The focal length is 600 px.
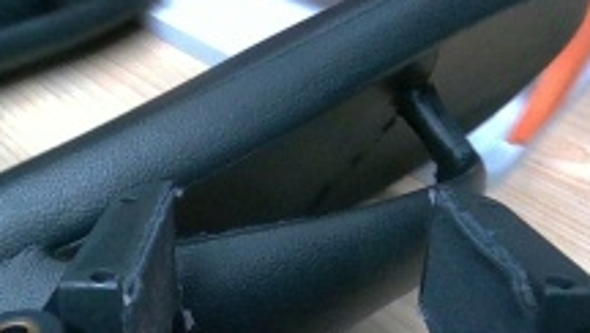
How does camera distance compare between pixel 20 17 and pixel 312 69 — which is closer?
pixel 312 69

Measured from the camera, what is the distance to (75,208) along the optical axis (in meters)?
0.094

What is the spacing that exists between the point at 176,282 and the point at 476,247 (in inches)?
1.80

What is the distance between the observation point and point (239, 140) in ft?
0.414

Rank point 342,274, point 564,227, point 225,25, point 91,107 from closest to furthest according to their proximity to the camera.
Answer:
point 342,274
point 564,227
point 91,107
point 225,25

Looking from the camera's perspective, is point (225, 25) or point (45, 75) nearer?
point (45, 75)

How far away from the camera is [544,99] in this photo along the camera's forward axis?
0.784 feet

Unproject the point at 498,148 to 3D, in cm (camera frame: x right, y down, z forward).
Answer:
(8.0, -0.7, 24.6)

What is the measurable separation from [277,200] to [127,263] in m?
0.089

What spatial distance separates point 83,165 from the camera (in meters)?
0.097

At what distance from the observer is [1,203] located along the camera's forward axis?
9.1 cm

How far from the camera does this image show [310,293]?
11.0cm

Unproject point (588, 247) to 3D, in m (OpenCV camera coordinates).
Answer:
(0.107, 0.030, 0.225)

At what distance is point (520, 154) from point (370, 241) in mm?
151

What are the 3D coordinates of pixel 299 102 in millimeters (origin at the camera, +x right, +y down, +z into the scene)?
(1, -14, 132)

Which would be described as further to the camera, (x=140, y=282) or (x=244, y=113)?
(x=244, y=113)

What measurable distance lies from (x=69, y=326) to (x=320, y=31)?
9.3 centimetres

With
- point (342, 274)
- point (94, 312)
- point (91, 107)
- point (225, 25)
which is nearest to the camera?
point (94, 312)

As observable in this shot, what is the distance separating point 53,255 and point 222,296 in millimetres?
29

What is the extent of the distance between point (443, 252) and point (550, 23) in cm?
11.9

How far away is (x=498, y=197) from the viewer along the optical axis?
24.1cm

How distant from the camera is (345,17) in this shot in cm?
13.8

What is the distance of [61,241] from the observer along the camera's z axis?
3.68 inches
